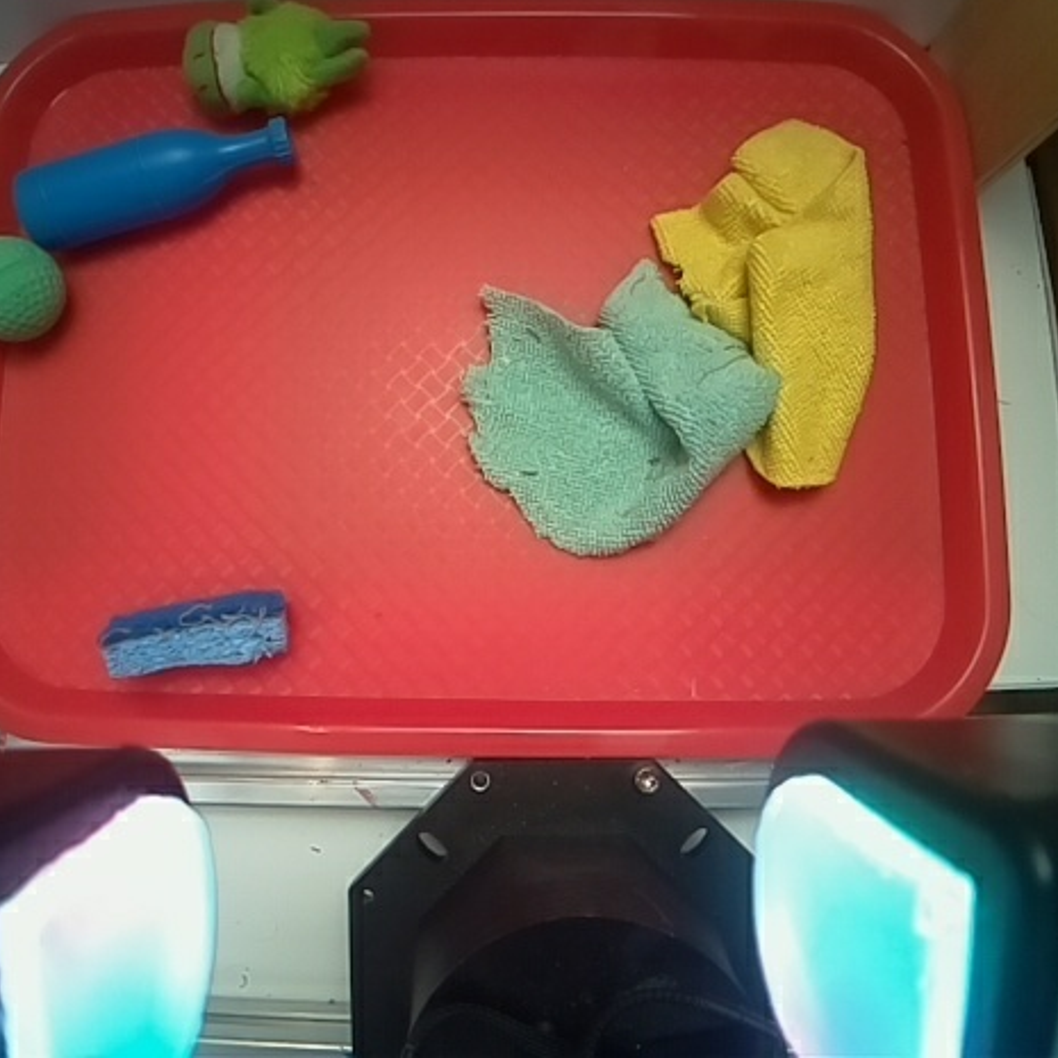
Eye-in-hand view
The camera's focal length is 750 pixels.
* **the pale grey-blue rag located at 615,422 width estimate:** 110 millimeters
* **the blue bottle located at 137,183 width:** 33 millimeters
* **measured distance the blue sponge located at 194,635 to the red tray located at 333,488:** 74 millimeters
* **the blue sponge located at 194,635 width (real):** 23 millimeters
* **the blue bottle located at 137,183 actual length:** 112 millimeters
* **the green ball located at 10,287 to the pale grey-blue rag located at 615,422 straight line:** 232 millimeters
